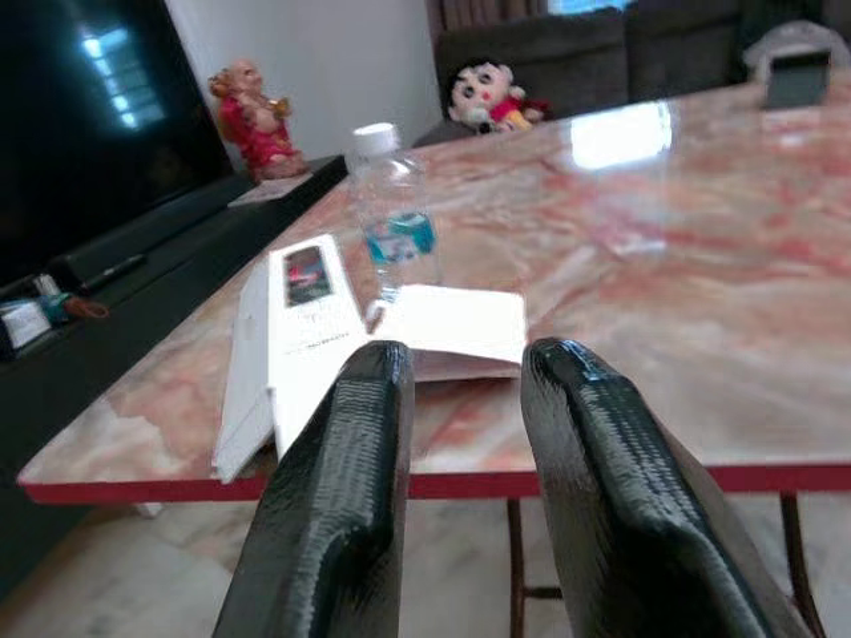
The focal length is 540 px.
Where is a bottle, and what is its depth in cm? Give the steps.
Location: (388, 198)
Edge pixels: (374, 124), (408, 284)
Apparent size = sqrt((408 - 374)^2 + (284 - 124)^2) = 164 px
Real size: about 11.5 cm
Distance from the camera = focal length * real size / apparent size = 540 * 11.5 / 164 = 37.9 cm
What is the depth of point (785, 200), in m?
0.453
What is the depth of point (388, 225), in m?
0.389
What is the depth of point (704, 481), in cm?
6.1
